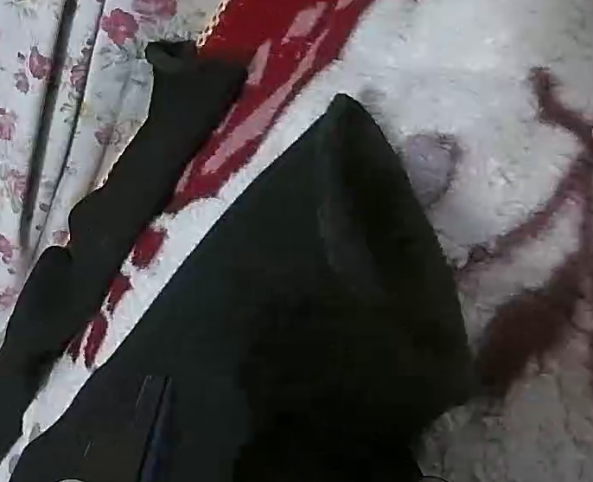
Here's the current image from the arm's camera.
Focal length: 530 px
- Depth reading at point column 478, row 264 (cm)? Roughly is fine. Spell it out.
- Eleven centimetres
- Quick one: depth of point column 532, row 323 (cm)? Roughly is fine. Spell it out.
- Nine centimetres
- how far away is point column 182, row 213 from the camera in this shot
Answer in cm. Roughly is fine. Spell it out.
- Twenty-two centimetres
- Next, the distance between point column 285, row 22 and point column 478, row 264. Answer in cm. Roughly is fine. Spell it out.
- Fifteen centimetres
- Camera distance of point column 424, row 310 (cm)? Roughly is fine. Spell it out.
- Ten centimetres
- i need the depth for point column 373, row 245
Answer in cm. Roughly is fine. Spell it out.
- Eleven centimetres
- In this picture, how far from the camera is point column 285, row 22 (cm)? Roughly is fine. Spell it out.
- Twenty-two centimetres
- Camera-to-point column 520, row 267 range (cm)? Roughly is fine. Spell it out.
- Ten centimetres
